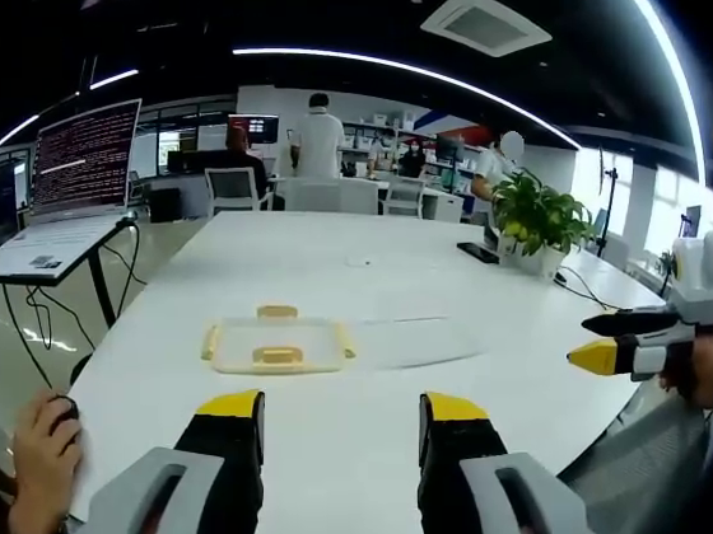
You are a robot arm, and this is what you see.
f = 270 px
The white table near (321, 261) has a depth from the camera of 65.2cm.
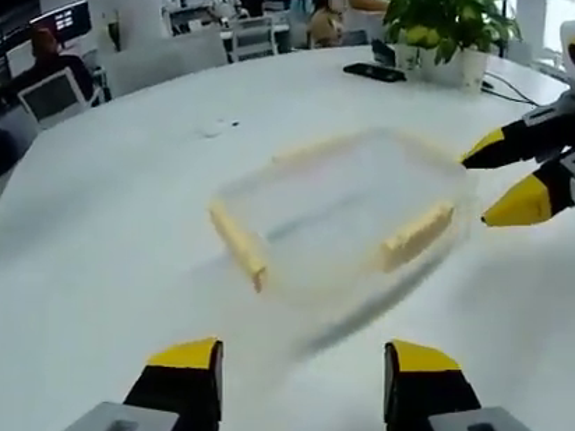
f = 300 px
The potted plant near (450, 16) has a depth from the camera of 50.0cm.
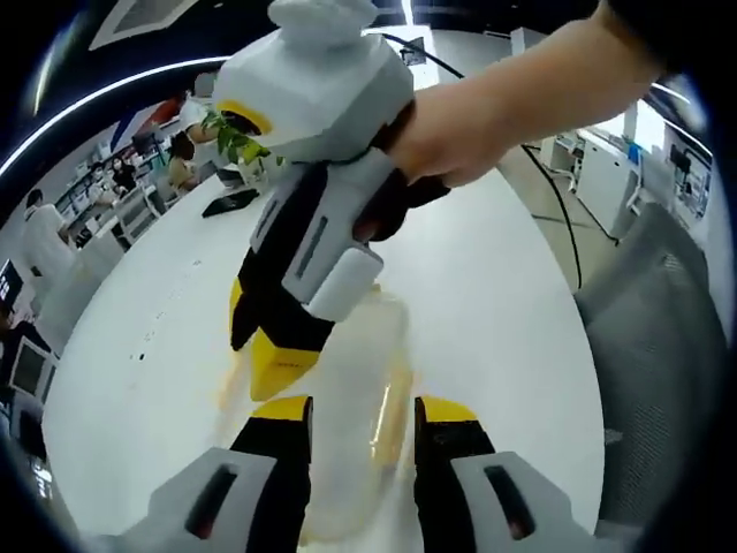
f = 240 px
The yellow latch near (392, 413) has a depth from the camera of 18.1cm.
